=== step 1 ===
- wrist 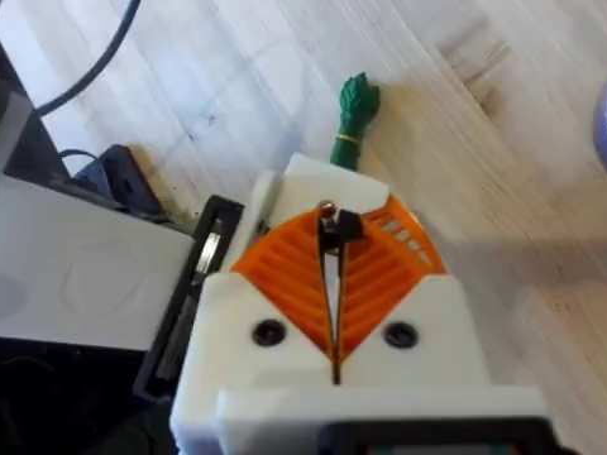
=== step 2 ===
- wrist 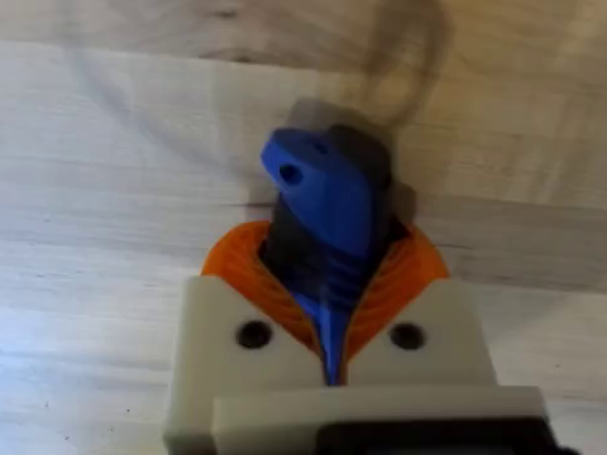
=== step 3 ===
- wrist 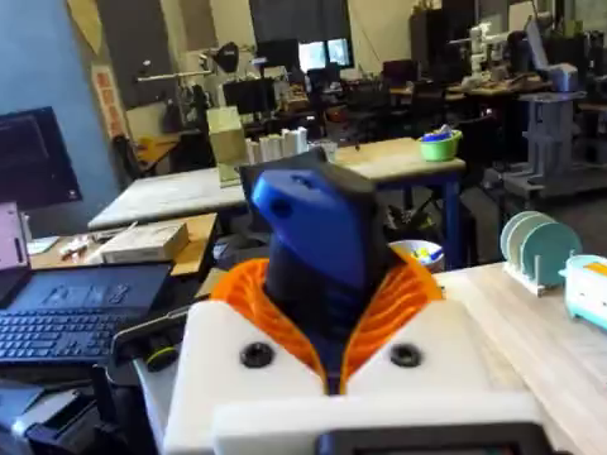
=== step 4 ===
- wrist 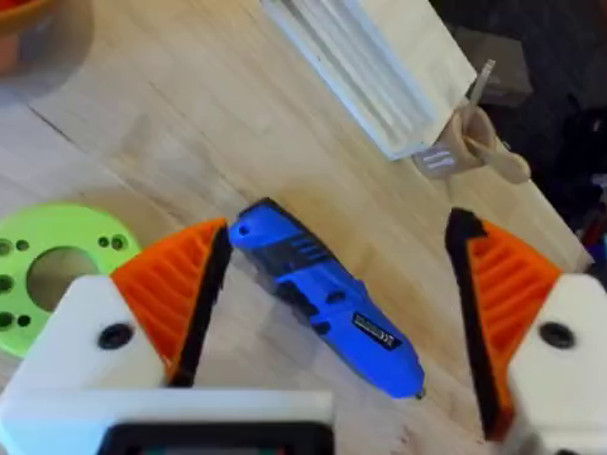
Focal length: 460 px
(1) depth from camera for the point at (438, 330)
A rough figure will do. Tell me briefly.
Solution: About 43 cm.
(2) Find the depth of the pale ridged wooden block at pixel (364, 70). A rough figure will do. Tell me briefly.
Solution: Approximately 40 cm.
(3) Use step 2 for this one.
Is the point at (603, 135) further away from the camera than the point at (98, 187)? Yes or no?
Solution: no
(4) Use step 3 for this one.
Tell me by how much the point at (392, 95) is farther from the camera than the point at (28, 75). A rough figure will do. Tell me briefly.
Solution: About 235 cm further away.
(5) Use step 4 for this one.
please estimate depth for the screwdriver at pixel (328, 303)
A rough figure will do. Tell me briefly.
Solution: About 33 cm from the camera.
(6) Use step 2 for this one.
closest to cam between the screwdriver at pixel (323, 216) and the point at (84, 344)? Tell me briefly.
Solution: The screwdriver at pixel (323, 216) sits closer.
